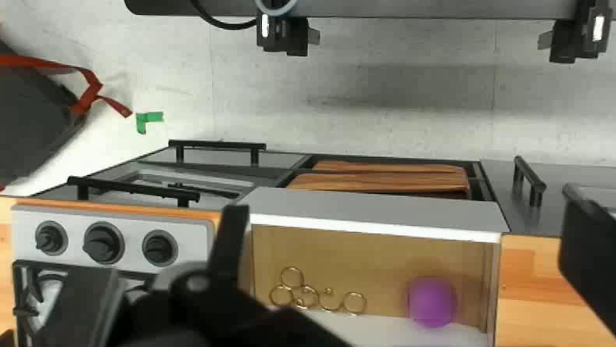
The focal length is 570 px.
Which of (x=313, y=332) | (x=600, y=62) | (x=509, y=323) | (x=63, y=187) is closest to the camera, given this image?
(x=313, y=332)

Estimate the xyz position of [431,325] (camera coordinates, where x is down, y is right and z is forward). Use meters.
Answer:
(0.205, 0.166, 0.778)

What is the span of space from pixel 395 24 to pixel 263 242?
2.089 feet

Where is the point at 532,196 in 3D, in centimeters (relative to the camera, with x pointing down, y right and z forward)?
(3.3, 32.1, 82.1)

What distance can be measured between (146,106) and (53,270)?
66.2 centimetres

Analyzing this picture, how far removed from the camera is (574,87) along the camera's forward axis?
1.174m

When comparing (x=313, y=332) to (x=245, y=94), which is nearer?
(x=313, y=332)

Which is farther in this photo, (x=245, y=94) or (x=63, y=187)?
(x=245, y=94)

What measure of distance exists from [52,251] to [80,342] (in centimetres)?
77.5

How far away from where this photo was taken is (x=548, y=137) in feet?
3.975

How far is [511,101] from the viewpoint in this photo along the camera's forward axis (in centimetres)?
121.3

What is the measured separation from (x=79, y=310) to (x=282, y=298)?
0.753 metres

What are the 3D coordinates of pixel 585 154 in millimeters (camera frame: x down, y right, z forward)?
(-40, 580, 1198)

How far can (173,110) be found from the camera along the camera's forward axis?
4.541 feet

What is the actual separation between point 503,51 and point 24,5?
114.1 cm

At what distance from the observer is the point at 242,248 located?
0.434ft

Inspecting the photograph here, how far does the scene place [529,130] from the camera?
1.218m

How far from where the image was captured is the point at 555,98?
1.190 metres

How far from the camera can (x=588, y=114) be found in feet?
3.871

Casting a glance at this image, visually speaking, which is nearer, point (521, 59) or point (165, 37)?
point (521, 59)

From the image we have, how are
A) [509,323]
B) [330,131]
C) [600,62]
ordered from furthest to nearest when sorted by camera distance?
[330,131], [600,62], [509,323]

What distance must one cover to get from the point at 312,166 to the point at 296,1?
701 millimetres

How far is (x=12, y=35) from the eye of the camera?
143.6 centimetres
